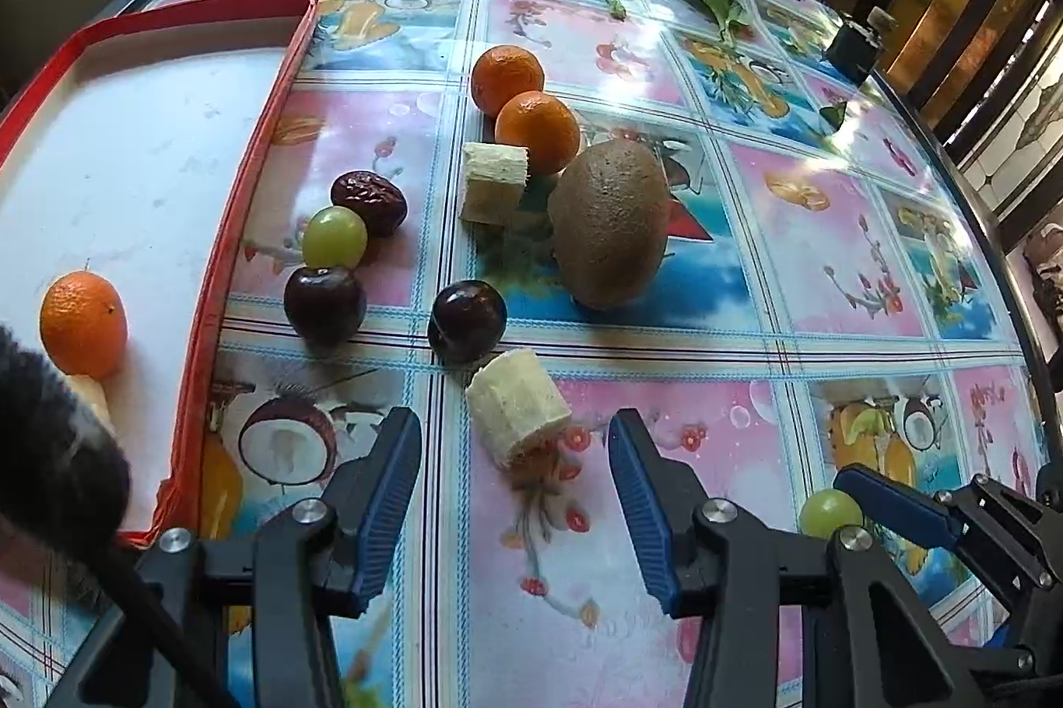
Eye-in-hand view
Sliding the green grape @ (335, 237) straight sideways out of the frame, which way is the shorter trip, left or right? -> left
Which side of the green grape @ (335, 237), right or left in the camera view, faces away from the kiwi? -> left
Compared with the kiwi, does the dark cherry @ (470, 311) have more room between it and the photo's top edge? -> yes
